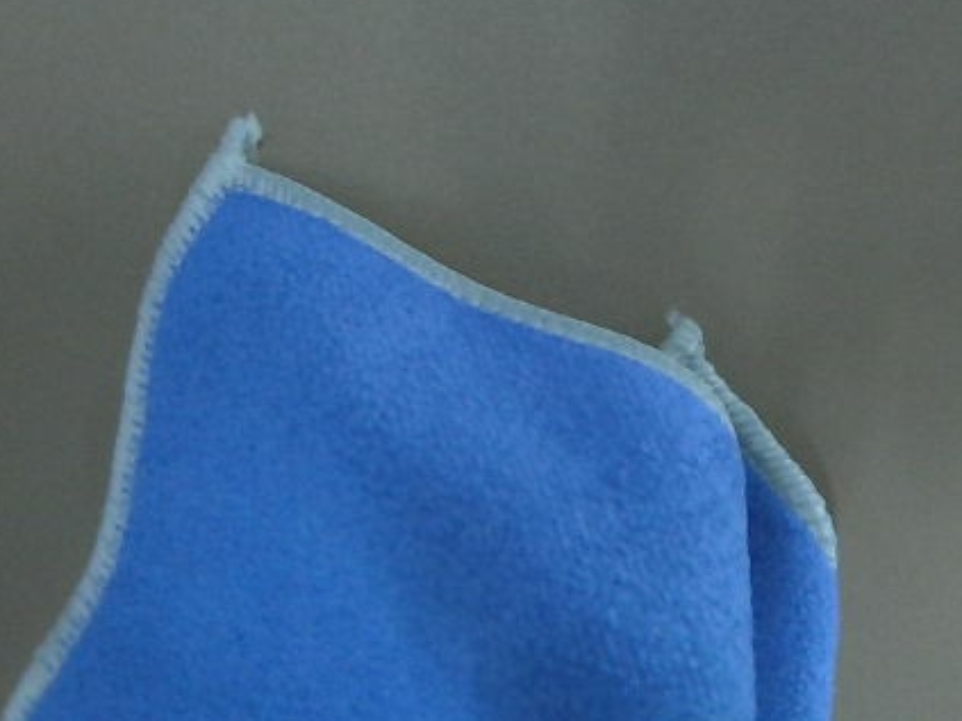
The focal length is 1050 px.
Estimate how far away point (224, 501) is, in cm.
19.2
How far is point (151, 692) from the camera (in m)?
0.19
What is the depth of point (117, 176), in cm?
20.0
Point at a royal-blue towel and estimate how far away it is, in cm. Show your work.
Pixel: (465, 562)
Edge pixels: (115, 466), (833, 706)
Size in pixels = sqrt((833 - 115)^2 + (706 - 466)^2) = 757 px
Physical size: about 13.9 cm
Depth = focal length * physical size / size in pixels = 1050 * 13.9 / 757 = 19.3 cm
